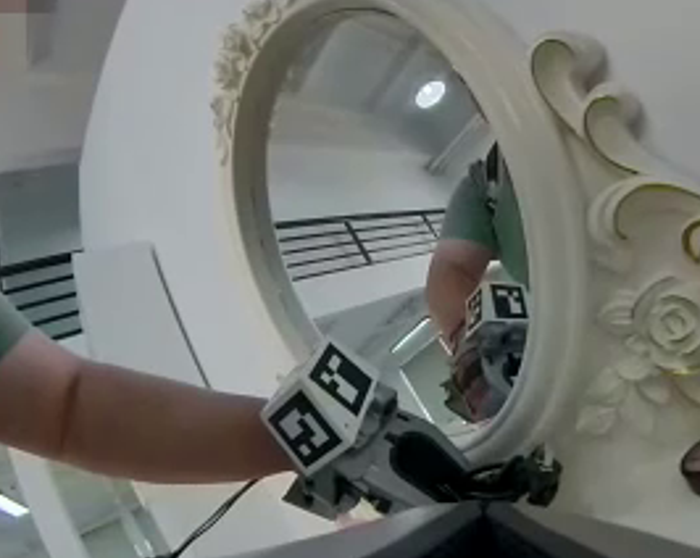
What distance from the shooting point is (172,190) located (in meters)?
1.029

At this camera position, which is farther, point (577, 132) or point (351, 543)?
point (577, 132)

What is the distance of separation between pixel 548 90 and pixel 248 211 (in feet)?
1.725

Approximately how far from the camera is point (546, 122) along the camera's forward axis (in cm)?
25.6

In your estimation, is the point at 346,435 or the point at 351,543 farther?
the point at 346,435

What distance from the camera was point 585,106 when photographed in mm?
231

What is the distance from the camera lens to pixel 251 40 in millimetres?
542

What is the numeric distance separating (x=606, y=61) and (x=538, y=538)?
0.957ft

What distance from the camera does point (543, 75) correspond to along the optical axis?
25.0 cm

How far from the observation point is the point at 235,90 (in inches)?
23.72

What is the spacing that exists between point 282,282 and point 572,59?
0.534 meters

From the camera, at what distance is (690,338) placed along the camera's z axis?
19.0 centimetres

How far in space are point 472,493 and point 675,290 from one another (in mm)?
244

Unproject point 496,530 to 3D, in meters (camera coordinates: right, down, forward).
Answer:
(0.034, 0.064, 0.084)

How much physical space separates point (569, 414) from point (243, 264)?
0.546 meters

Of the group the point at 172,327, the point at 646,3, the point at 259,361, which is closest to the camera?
the point at 646,3

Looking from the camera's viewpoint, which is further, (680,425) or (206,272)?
(206,272)

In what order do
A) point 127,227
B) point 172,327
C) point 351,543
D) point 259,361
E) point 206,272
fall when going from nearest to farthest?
point 351,543
point 259,361
point 206,272
point 172,327
point 127,227

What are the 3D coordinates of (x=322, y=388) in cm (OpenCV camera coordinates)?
(-2.4, 8.7, 32.3)

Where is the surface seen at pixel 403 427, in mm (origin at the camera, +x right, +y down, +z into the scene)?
(47, 144, 368)

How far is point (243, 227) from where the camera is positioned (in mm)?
674

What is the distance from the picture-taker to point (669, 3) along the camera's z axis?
17.8 cm

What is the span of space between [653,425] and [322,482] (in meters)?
0.281
